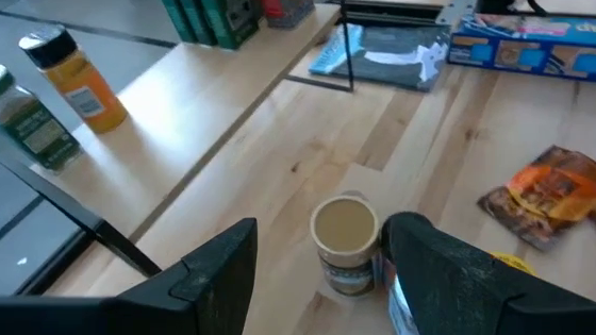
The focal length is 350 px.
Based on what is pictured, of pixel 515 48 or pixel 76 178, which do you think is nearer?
pixel 76 178

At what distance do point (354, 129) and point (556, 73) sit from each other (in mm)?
294

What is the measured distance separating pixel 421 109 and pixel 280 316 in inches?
13.94

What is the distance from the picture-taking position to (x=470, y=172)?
17.03 inches

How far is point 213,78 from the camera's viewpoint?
41.7 centimetres

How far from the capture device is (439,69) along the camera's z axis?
1.824 ft

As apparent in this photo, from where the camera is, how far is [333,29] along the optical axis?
70.0cm

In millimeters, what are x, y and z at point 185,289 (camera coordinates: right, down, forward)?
(-20, 22, 61)

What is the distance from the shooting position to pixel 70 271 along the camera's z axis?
45.3 cm

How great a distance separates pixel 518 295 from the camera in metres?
0.06

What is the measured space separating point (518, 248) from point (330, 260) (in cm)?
21.5

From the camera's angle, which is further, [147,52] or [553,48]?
[147,52]

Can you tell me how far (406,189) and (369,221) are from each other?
161 millimetres

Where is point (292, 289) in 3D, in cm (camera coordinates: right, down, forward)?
(-0.7, 13.6, 38.0)

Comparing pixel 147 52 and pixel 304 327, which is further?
pixel 147 52

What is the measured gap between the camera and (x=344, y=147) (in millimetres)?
500

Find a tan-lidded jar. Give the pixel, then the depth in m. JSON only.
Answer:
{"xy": [345, 243], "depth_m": 0.284}

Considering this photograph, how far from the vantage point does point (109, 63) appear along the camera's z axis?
8.602ft
